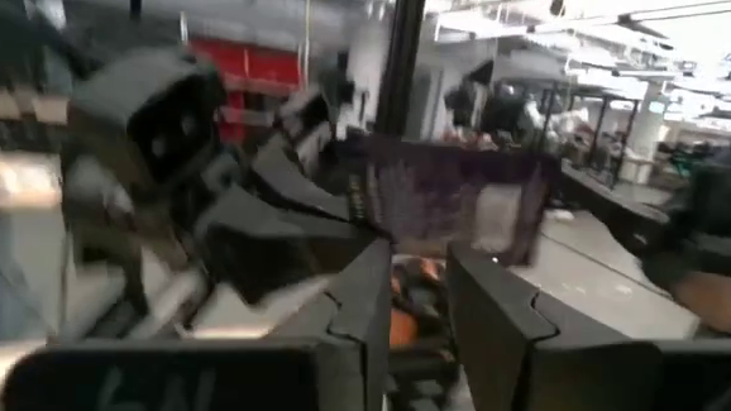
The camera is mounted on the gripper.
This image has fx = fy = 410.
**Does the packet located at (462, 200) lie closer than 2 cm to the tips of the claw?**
no

